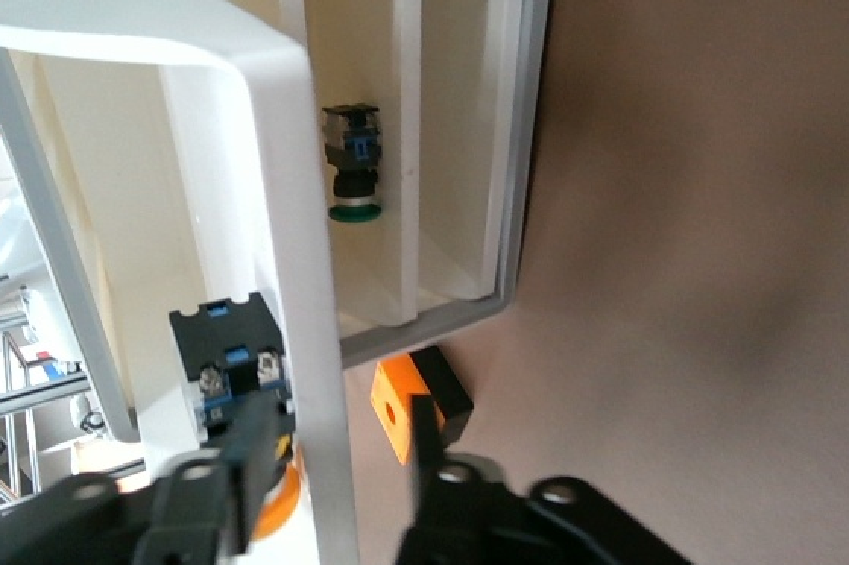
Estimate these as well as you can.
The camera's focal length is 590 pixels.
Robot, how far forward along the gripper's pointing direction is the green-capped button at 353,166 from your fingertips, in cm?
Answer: ~23.3 cm
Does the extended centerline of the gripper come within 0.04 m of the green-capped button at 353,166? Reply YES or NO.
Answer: NO
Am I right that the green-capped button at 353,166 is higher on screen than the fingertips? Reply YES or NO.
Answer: YES
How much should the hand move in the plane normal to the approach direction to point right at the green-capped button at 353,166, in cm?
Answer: left by 0.5 cm / up by 8.1 cm
